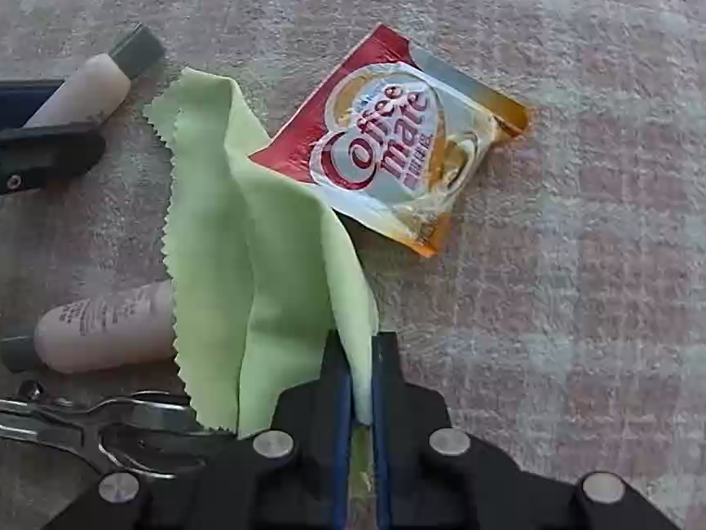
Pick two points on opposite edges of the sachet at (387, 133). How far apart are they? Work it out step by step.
Actual size ≈ 5.0 cm
Endpoints: (314, 90), (470, 181)
Size in pixels = √((470 - 314)² + (181 - 90)²) = 181 px
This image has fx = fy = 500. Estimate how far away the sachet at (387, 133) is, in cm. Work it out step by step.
Distance from the camera = focal length × actual size / size in pixels = 500 × 5.0 / 181 = 13.8 cm
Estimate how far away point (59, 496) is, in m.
0.126
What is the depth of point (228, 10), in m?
0.172
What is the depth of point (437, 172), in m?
0.132
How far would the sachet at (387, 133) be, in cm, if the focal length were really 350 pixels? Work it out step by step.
Distance from the camera = focal length × actual size / size in pixels = 350 × 5.0 / 181 = 9.7 cm
